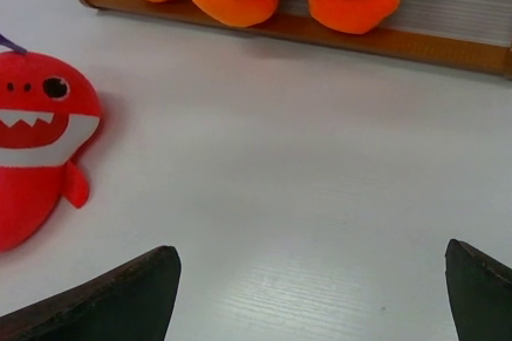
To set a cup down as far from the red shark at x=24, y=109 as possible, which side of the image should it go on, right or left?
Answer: right
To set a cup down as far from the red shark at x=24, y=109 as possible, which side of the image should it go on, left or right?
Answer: right
